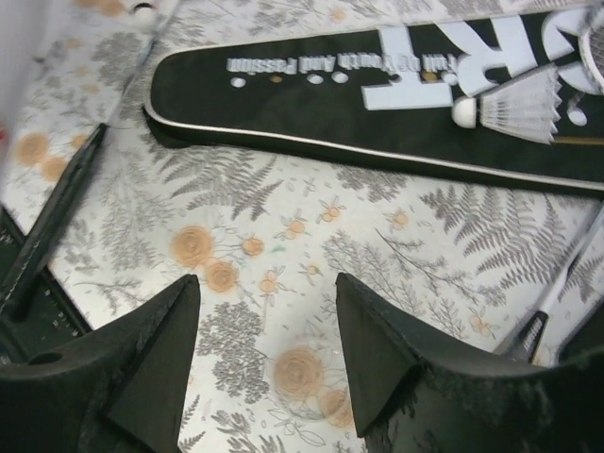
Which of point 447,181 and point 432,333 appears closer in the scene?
point 432,333

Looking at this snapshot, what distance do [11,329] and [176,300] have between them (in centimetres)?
33.3

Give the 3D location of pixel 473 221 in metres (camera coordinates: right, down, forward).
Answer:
(0.151, -0.005, 0.375)

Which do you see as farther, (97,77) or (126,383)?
(97,77)

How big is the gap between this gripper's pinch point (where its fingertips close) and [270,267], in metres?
0.216

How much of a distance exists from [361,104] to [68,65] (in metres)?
0.335

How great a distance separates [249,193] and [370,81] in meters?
0.160

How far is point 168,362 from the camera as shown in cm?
10.1

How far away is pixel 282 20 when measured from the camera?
1.511 feet

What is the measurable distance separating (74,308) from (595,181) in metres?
0.473

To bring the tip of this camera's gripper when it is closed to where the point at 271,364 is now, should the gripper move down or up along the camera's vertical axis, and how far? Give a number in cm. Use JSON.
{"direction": "down", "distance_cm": 9.4}

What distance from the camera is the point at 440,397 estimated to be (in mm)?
59

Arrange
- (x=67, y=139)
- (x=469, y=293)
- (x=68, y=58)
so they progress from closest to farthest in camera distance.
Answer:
1. (x=469, y=293)
2. (x=67, y=139)
3. (x=68, y=58)

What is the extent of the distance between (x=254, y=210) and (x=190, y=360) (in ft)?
0.855

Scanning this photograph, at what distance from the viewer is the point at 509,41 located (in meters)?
0.426

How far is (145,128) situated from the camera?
0.415 m

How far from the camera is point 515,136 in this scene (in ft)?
1.260

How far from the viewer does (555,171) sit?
37.4cm

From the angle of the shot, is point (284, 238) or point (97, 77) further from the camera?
point (97, 77)

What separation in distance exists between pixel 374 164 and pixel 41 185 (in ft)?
1.088

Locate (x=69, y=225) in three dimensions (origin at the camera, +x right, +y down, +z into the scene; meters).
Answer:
(-0.226, -0.001, 0.378)

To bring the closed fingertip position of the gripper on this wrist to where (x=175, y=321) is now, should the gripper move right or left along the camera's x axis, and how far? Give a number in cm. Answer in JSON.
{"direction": "left", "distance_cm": 2.1}

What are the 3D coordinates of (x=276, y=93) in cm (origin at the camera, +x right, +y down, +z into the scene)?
(-2.6, -13.0, 40.2)

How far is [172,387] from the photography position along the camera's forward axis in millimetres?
106

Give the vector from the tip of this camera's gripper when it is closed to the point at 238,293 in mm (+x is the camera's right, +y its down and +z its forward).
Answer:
(-43, 38, 207)

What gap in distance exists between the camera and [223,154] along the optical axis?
40.3 cm

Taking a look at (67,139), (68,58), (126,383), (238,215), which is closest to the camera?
(126,383)
